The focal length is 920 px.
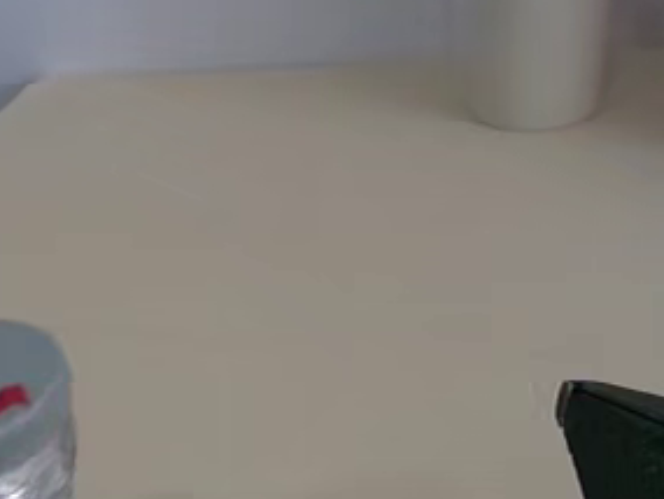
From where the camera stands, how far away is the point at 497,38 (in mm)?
555

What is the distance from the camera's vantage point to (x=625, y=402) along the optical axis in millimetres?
96

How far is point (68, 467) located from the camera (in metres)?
0.18

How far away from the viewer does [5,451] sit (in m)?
0.16

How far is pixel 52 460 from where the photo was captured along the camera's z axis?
169 mm

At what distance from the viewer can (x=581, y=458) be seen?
103 mm

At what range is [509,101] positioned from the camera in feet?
1.86
